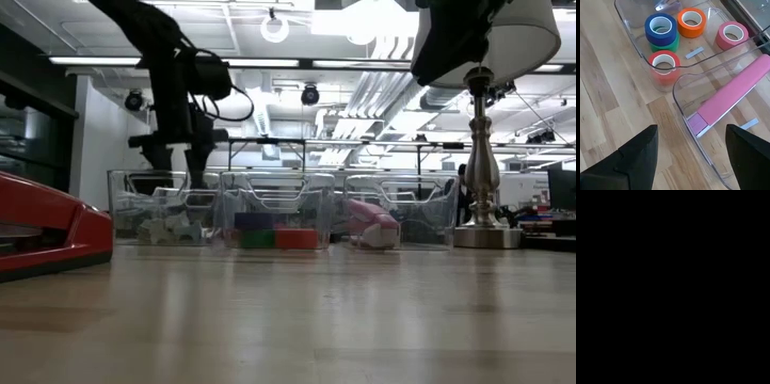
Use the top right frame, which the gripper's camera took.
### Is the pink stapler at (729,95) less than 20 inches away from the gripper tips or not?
yes

